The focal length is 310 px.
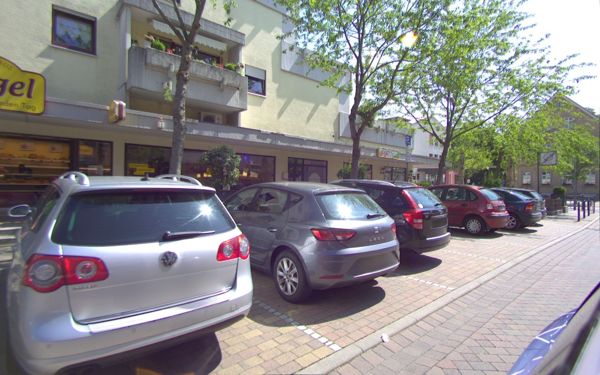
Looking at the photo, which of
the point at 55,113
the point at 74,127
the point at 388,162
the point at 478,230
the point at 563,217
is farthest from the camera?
the point at 388,162

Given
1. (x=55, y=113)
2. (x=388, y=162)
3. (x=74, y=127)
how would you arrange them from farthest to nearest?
1. (x=388, y=162)
2. (x=74, y=127)
3. (x=55, y=113)

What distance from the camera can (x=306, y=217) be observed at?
3811mm

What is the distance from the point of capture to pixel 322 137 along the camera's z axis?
17.3 meters

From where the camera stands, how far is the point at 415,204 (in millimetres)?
5516

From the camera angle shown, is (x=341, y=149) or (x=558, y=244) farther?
(x=341, y=149)

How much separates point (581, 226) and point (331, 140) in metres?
11.6

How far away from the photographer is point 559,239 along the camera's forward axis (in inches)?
349

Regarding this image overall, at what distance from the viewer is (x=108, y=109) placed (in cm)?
881

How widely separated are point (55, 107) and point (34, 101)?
1.54 ft

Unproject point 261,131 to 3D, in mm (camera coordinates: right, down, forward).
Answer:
(-1366, -1990, 12227)

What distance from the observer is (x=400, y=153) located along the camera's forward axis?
18632 millimetres

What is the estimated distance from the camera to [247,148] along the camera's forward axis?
46.8 feet

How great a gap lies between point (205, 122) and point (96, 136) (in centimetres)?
365

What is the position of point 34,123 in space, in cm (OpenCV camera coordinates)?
(-791, -175, 937)

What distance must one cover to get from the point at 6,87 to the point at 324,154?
13198mm

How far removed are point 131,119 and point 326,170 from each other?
10.9 metres

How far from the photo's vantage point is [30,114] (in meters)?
7.65

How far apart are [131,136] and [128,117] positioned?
2.18 metres

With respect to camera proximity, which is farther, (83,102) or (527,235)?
(83,102)

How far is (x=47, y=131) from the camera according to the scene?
9604mm

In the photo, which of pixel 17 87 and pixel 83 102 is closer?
pixel 17 87

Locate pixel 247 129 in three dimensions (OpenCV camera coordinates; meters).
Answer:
(-1.86, -1.99, 11.79)
